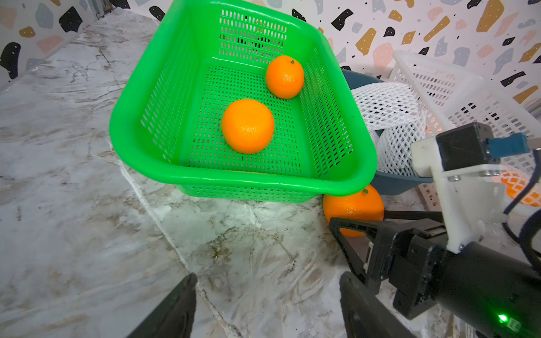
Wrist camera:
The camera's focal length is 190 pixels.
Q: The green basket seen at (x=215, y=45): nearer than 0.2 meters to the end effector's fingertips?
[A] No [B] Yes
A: [A]
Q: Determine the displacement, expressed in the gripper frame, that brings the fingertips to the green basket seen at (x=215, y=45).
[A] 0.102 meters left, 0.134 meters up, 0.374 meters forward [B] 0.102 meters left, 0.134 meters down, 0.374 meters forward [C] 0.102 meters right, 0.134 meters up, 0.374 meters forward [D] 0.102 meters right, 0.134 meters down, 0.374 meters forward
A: [A]
